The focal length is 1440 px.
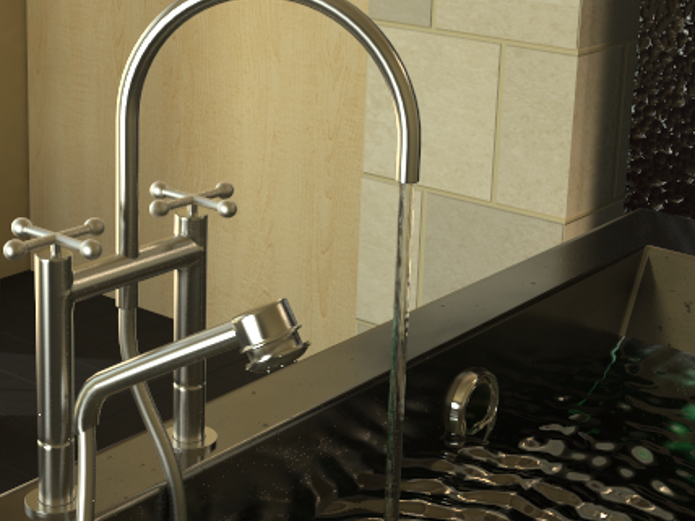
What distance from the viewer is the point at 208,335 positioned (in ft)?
3.74

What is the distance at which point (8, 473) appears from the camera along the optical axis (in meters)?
2.93

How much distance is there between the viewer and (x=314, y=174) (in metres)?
3.37

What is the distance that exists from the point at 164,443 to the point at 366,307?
1.66 meters

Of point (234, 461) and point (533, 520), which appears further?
point (533, 520)

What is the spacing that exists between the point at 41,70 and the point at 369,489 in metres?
2.58

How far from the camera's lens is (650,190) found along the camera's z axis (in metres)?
2.50

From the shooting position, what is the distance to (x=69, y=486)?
1249mm

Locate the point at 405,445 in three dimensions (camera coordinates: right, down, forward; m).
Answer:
(0.06, 0.20, 1.62)

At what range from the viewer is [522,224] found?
266cm

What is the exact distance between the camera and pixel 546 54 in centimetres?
254

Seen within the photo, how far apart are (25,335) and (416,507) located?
2.29 metres

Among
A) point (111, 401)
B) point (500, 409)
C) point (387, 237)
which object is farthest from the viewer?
point (111, 401)

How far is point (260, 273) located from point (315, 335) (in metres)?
0.21

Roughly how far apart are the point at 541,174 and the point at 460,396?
1.00 metres

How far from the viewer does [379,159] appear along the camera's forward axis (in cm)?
283

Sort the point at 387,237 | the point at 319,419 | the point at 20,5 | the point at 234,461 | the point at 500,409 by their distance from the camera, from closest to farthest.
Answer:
the point at 234,461 < the point at 319,419 < the point at 500,409 < the point at 387,237 < the point at 20,5

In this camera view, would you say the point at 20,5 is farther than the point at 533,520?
Yes

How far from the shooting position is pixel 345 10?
1143 millimetres

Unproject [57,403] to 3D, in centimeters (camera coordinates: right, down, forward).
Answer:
(-24, 12, 122)

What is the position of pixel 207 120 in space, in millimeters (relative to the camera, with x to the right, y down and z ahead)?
(-347, -345, 3542)

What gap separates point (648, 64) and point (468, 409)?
0.98 m

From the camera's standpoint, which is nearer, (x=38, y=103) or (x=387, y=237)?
(x=387, y=237)
